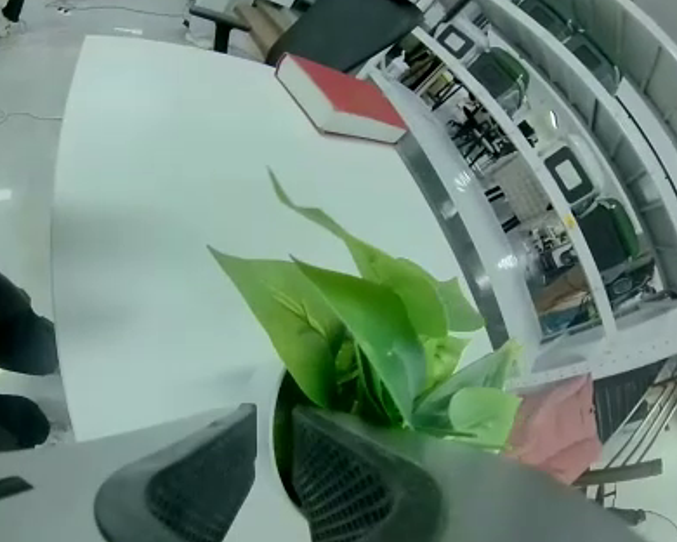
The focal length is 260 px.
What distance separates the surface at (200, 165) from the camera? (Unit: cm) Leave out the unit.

24.1

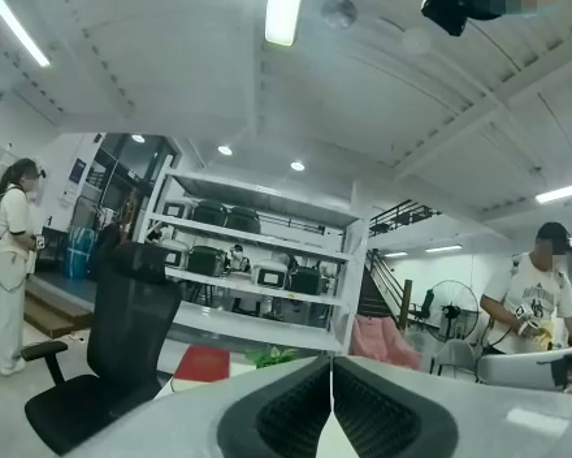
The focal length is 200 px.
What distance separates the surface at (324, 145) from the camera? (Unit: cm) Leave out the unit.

260.9

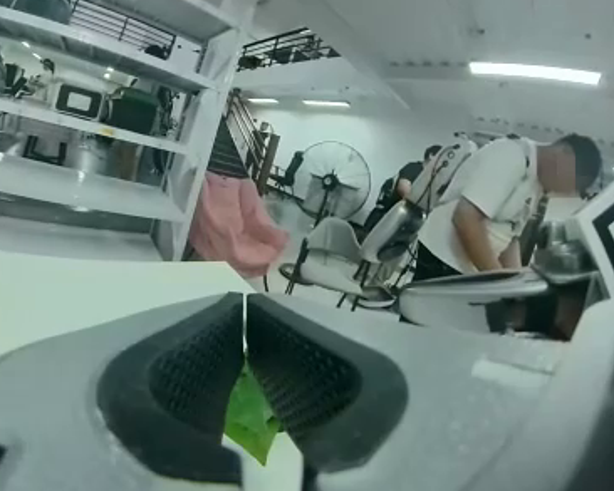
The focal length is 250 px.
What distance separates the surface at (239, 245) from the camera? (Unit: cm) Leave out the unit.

166.4

